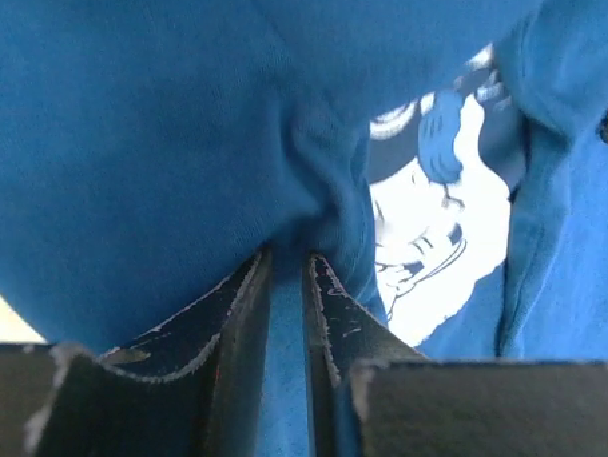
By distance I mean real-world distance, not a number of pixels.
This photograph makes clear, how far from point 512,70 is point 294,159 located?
0.265ft

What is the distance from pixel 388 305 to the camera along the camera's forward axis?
0.594ft

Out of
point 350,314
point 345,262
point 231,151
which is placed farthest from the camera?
point 345,262

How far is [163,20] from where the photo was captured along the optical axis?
0.11m

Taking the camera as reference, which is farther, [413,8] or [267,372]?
[267,372]

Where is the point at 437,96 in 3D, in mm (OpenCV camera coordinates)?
(40, -40, 155)

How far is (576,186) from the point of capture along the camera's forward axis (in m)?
0.21

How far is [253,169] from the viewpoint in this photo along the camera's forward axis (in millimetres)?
127

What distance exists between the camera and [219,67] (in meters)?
0.12

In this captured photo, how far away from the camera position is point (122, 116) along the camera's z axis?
0.364 ft

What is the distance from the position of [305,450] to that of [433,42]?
0.463 feet

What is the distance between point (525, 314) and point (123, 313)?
0.536 feet

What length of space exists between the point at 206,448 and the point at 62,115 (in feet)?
0.24

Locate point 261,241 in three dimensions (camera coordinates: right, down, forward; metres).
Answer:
(-0.011, 0.003, 0.135)

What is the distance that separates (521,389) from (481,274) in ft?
0.58

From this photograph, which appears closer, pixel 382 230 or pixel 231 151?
pixel 231 151

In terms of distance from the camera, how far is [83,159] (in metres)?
0.11

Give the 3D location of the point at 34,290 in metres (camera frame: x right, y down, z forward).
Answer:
(-0.062, 0.014, 0.120)

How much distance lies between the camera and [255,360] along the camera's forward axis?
0.393 ft

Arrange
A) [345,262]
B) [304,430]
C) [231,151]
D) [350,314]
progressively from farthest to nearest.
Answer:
1. [304,430]
2. [345,262]
3. [231,151]
4. [350,314]

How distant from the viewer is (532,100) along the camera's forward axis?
16.9 cm

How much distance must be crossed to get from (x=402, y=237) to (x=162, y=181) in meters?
0.08

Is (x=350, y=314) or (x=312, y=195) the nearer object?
(x=350, y=314)
